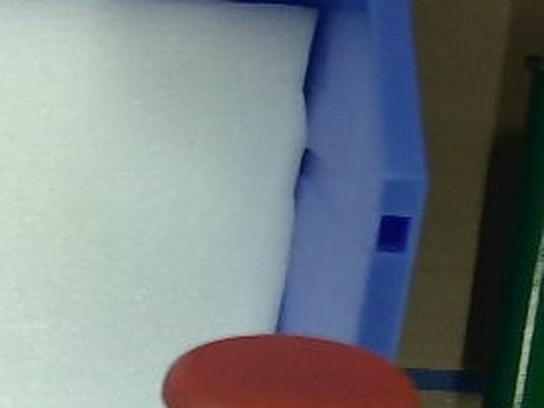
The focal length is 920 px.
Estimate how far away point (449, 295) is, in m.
0.401
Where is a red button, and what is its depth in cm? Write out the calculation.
Location: (291, 407)
Endpoints: (168, 406), (417, 406)
Size in the image = 417 - 168 = 249 px
True size ≈ 4.0 cm
Depth = focal length × true size / size in the image = 920 × 4.0 / 249 = 14.8 cm
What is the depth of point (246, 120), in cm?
33.1
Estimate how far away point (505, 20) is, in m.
0.379
